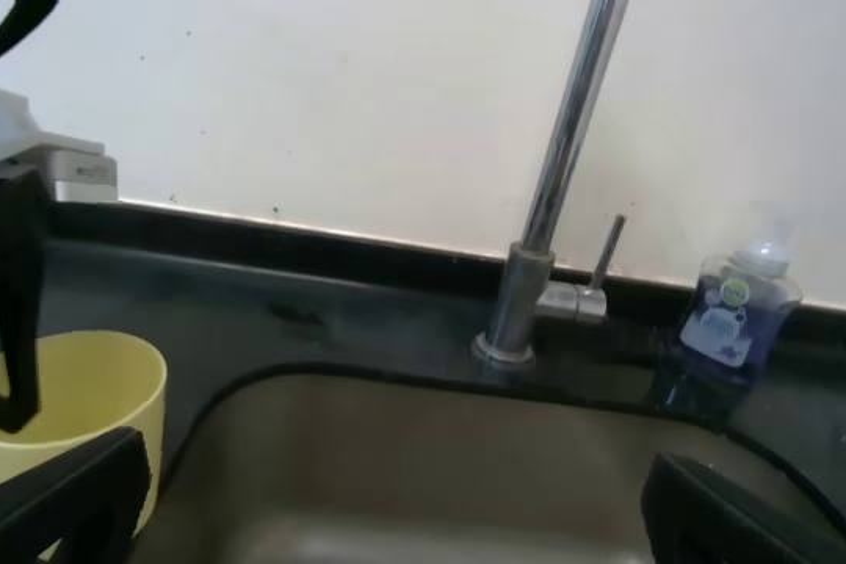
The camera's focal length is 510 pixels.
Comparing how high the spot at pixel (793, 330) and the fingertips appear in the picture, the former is higher.
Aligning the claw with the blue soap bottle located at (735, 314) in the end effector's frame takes 284 millimetres right and 150 millimetres down.
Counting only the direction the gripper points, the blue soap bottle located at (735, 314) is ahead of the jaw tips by 308 millimetres.
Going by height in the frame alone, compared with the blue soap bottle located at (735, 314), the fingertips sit lower.
